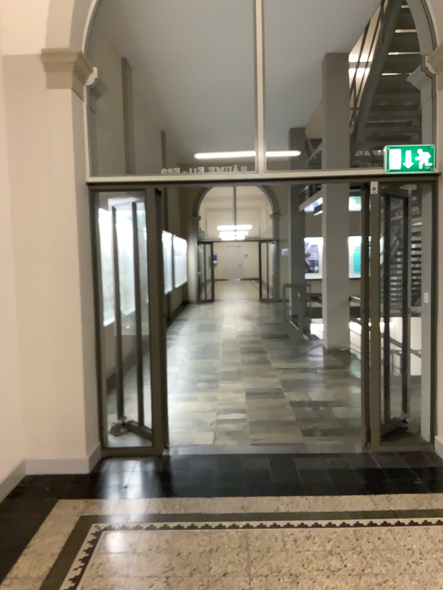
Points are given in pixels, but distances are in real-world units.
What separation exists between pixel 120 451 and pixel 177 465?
1.75 ft

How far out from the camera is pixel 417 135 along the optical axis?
4141 millimetres

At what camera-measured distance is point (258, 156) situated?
12.5 ft

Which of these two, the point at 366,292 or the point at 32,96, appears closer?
the point at 32,96

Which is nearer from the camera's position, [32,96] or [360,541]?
[360,541]

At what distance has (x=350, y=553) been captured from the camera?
2584 mm

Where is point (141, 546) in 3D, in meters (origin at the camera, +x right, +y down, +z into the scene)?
(-0.43, 1.38, 2.67)

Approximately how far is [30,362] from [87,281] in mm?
712

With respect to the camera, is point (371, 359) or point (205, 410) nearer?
point (371, 359)

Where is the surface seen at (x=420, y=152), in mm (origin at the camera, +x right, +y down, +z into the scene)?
(1475, -1011, 3676)

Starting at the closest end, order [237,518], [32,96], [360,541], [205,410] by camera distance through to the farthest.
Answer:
[360,541] → [237,518] → [32,96] → [205,410]

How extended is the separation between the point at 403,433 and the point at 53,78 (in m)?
3.92

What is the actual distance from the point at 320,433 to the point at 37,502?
7.66 ft

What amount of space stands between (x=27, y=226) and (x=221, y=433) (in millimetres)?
2339

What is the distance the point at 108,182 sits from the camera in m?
3.78

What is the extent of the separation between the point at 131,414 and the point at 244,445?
115 centimetres

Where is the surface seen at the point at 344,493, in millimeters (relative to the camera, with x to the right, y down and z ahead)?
(796, 1324, 3209)

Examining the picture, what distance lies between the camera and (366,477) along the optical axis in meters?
3.43

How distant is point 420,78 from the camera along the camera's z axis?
3.89 m

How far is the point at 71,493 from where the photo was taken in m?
3.27

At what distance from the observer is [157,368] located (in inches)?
156

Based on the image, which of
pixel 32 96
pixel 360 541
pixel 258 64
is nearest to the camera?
pixel 360 541

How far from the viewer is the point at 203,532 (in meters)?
2.80
